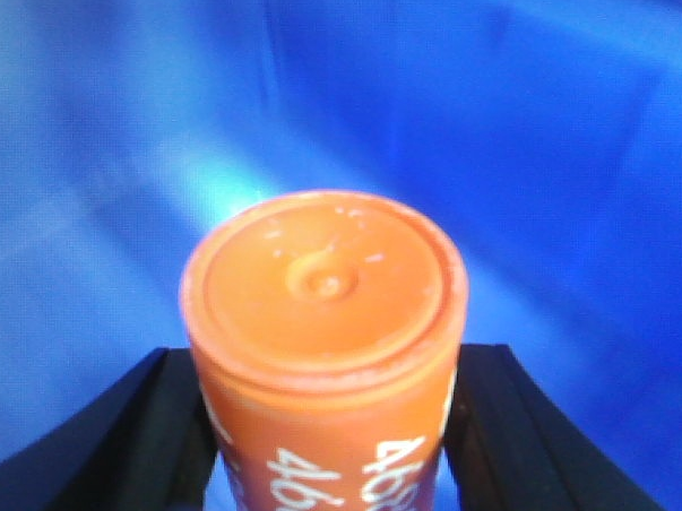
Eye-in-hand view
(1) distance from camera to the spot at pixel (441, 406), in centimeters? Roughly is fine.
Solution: 9 cm
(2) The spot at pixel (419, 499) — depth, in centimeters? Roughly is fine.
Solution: 10 cm
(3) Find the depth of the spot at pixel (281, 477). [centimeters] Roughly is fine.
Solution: 9 cm
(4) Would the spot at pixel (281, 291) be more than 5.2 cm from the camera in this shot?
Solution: yes
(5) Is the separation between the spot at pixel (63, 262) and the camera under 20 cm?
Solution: no
